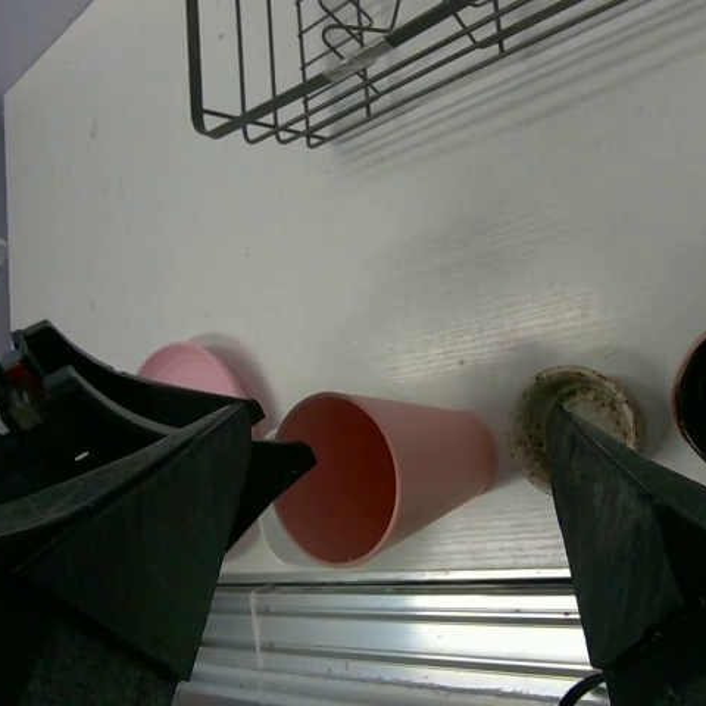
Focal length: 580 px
Operator: Camera's view: is rightward or leftward the way to push the speckled cup located at (586, 393) so it ends up touching the salmon-pink tumbler located at (399, 464)?
Robot: Leftward
Operator: Reading across the image the way English is read, which one comes earlier, the salmon-pink tumbler located at (399, 464) or the speckled cup located at (586, 393)?
Robot: The salmon-pink tumbler
